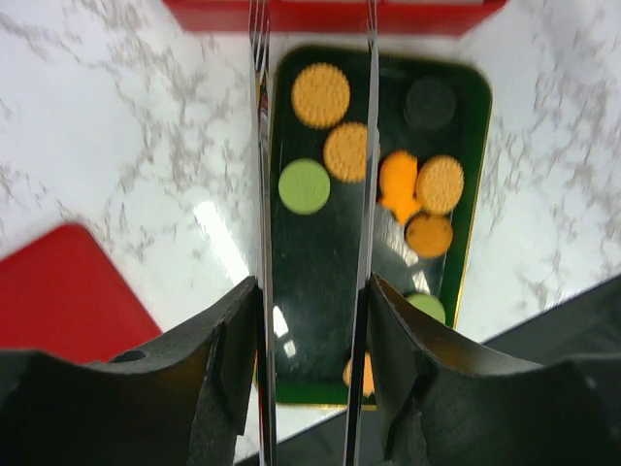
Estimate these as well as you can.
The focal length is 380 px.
Query: Would the gripper, opening to 10 cm, be wide enough for the green cookie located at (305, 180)? Yes or no?
Result: yes
Query: To get the red tray located at (68, 305) over to the green cookie, would it have to go right or left in the image?
Result: right
Query: Looking at the picture, is the green cookie down or up from the red tray located at (68, 305)? Just say which.
Result: up
